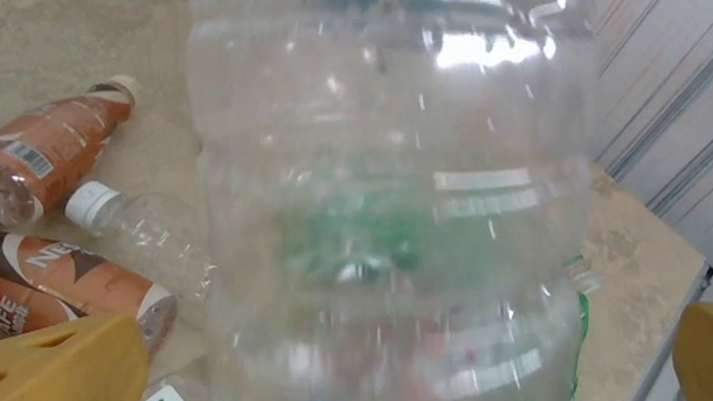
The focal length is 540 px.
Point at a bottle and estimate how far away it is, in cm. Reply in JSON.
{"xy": [36, 159], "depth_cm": 33.5}
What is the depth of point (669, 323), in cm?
55.3
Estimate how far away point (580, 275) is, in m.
0.550
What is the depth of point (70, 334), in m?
0.082
